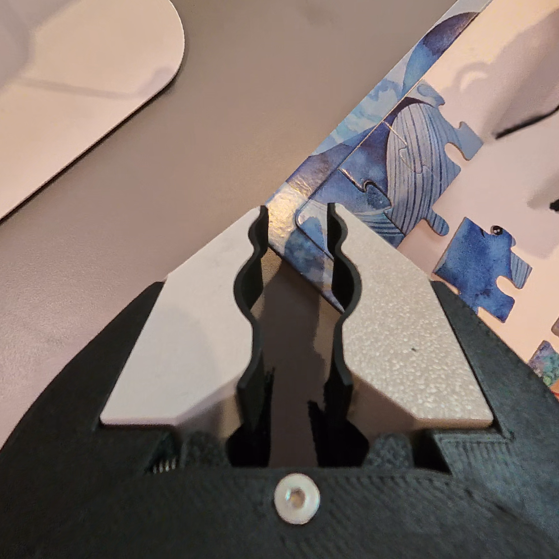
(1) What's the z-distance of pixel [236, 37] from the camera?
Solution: 15.9 cm
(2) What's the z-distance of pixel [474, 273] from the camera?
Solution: 18.0 cm
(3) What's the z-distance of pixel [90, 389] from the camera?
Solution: 7.2 cm
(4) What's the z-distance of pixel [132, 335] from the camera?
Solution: 8.2 cm
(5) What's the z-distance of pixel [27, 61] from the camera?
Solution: 14.3 cm
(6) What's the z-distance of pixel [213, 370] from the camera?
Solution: 7.4 cm
